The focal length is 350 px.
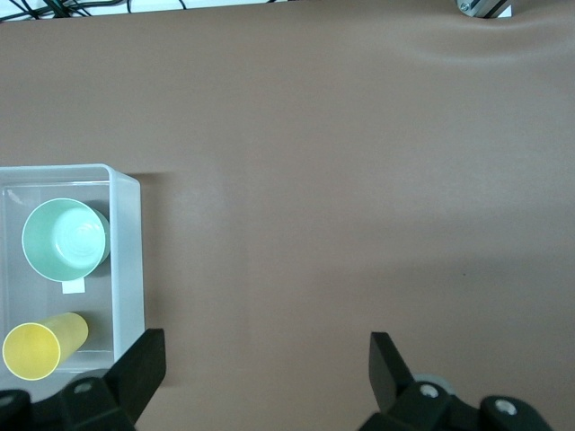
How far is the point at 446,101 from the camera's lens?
0.530m

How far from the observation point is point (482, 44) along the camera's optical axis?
529mm

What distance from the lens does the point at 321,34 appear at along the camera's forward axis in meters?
0.531

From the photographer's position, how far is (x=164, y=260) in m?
0.537

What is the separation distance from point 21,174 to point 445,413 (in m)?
0.566

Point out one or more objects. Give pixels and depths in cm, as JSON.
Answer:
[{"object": "cup", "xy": [40, 345], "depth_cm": 48.7}, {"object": "bowl", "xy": [63, 236], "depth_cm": 53.9}]

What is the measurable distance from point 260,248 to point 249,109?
214 millimetres

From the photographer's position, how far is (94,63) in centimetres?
53.4

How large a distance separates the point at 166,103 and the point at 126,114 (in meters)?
0.065

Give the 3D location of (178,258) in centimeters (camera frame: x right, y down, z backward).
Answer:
(-17.3, 6.0, -53.7)

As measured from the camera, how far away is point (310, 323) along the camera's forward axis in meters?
0.535

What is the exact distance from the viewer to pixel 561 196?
53.1 cm

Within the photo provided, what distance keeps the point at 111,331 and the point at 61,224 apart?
0.184m

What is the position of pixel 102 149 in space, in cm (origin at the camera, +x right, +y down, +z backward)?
(-29.1, -10.8, -53.6)

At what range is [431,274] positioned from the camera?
0.534 metres
